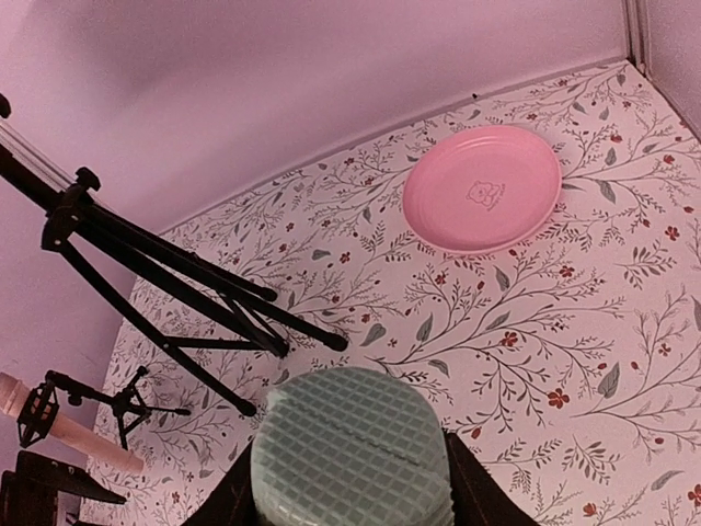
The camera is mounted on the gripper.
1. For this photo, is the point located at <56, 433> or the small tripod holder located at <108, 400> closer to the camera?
the point located at <56, 433>
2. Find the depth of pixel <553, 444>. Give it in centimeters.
25.9 cm
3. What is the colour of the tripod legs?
The tripod legs are black.
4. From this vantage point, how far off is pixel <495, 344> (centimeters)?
33.6 cm
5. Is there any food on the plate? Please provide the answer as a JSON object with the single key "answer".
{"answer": "no"}
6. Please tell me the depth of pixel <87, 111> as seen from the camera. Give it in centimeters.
58.2 cm
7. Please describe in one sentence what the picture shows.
The picture shows a pink plate decorated with a small animal drawing on a floral-patterned surface, with black tripod legs and a pinkish cylindrical object in a black stand to the left, and a pale, textured rounded object in the foreground.
